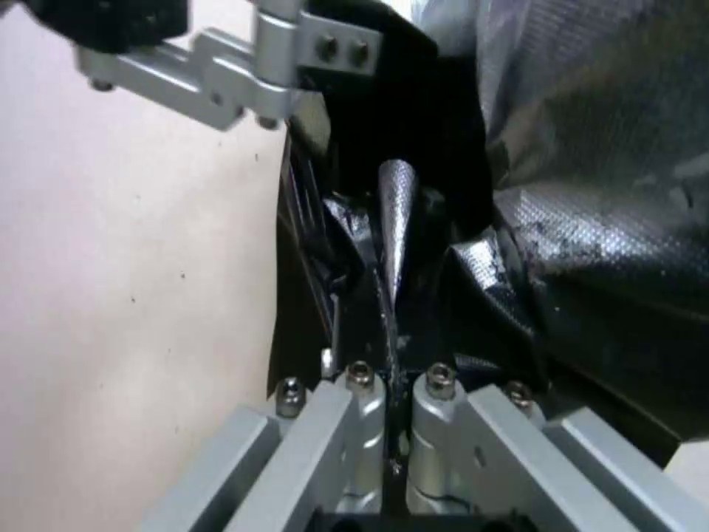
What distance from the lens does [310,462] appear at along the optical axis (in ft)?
0.227

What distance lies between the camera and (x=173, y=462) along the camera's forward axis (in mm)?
416

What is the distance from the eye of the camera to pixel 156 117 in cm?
36.4

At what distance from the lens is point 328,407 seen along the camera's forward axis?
0.084 metres

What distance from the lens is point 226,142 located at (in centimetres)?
34.8

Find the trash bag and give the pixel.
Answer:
(396, 222)
